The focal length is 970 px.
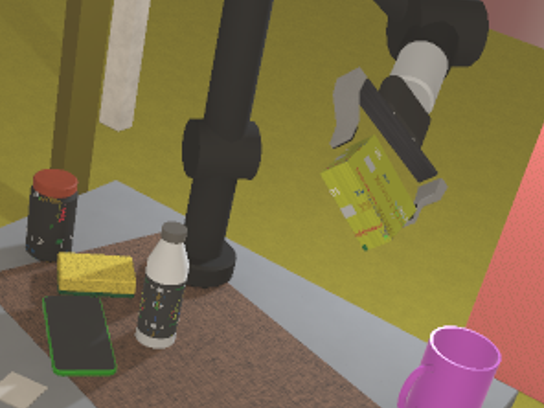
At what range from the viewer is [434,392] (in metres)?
1.123

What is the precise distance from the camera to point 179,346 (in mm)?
1207

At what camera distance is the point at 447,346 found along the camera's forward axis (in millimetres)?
1179

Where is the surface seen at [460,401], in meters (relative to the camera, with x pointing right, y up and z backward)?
(0.217, -0.228, -1.116)

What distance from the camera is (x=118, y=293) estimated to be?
1.269 metres

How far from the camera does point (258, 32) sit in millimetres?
1199

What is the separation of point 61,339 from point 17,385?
0.314 ft

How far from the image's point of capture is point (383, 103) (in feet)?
3.091

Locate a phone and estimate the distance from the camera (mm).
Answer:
(78, 337), 1167 mm

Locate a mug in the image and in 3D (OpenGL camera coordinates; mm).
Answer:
(449,386), at (203, -210, -1110)

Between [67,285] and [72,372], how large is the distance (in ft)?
0.545

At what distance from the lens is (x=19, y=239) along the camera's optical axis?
4.422ft

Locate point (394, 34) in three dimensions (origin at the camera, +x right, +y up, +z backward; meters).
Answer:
(0.136, 0.189, -1.111)

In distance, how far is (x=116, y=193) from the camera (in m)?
1.523
